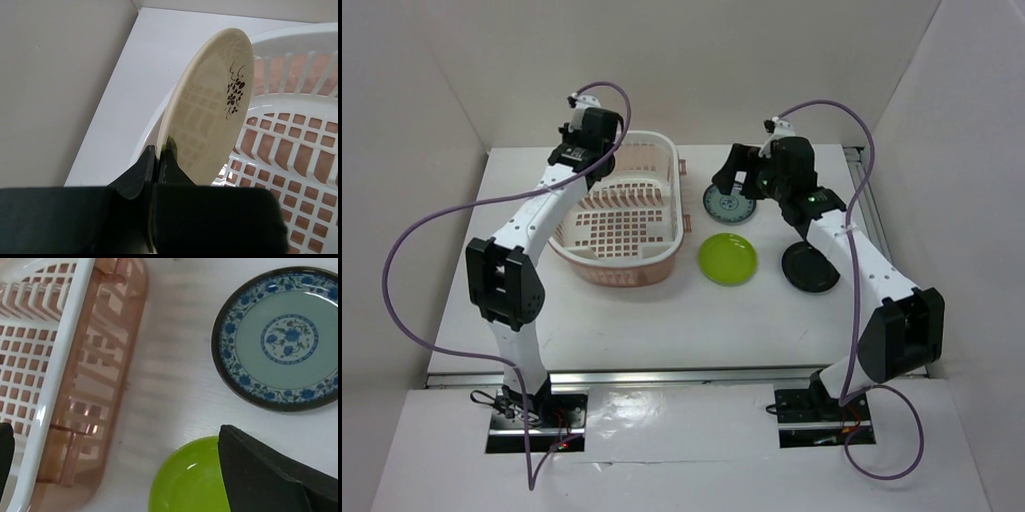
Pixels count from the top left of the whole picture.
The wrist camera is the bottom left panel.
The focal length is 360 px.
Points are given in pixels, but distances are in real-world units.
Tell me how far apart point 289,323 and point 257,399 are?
0.087m

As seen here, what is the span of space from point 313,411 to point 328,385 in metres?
0.028

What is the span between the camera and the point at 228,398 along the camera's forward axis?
39.0 cm

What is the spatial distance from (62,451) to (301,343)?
0.257 metres

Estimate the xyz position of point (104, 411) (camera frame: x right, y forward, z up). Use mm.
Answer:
(-70, 379, -28)

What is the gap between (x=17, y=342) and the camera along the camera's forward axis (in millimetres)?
497

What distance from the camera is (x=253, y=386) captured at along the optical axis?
37.9cm

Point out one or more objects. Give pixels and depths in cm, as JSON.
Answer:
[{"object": "blue patterned plate", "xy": [296, 339], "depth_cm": 37.9}]

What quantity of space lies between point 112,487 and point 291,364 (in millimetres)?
236

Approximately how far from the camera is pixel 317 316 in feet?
1.238

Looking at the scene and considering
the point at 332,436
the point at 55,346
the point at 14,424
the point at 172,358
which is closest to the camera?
the point at 55,346

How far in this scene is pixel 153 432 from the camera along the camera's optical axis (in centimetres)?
40.8

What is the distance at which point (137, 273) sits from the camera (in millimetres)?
401

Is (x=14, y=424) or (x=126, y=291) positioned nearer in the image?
(x=126, y=291)

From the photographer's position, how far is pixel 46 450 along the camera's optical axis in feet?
0.870

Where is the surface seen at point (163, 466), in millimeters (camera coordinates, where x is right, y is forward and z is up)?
(-6, 383, -86)

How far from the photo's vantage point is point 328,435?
13.86 inches
